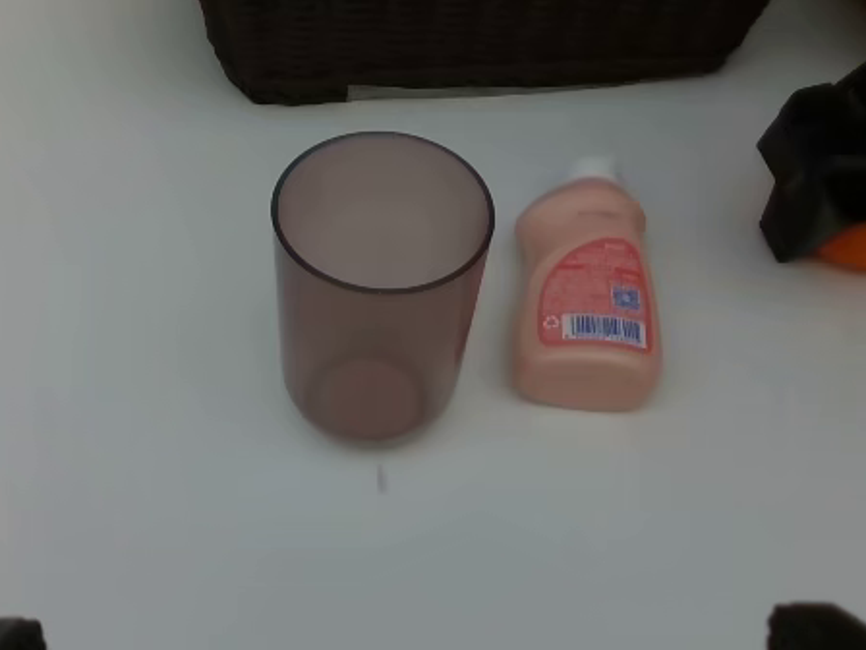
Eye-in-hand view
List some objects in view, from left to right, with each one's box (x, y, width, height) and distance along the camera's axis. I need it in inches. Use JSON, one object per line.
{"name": "translucent brown cup", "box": [273, 133, 222, 310], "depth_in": 14.7}
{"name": "pink plastic bottle", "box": [514, 159, 147, 253], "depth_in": 16.5}

